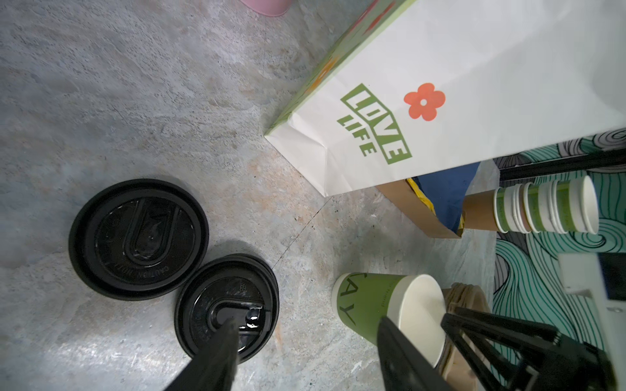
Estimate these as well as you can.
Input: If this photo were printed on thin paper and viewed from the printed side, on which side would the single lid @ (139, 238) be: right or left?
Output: left
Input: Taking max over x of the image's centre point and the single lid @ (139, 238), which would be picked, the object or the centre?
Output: the centre
